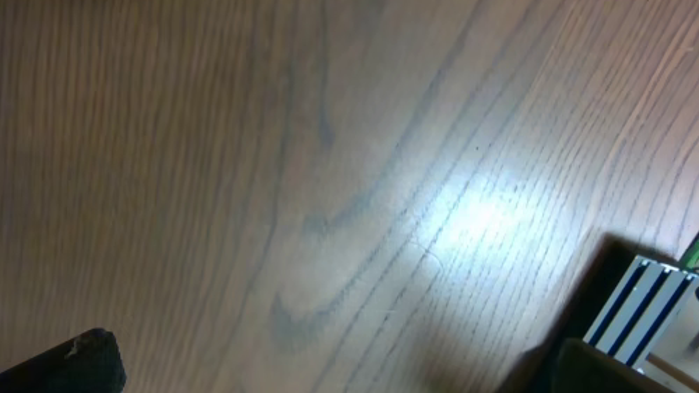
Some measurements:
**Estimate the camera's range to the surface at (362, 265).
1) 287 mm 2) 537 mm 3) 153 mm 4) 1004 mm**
1

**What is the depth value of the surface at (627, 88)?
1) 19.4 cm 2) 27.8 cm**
2

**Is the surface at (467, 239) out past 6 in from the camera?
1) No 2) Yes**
2

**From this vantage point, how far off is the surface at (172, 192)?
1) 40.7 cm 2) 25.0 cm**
2

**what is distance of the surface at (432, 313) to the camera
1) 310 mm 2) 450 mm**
1

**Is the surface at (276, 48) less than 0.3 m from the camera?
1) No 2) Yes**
2

